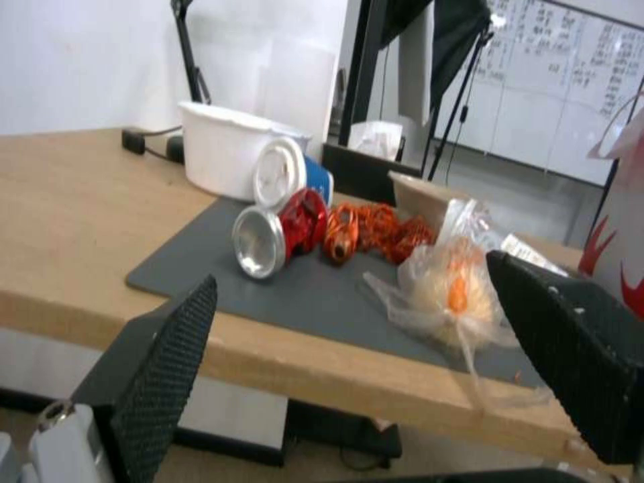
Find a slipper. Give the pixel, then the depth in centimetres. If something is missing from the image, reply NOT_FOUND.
NOT_FOUND
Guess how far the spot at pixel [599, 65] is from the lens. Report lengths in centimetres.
It's 229.7 cm away.
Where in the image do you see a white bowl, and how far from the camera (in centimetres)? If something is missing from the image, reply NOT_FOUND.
[225, 147], 45.6 cm
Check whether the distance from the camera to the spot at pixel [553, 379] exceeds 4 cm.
yep
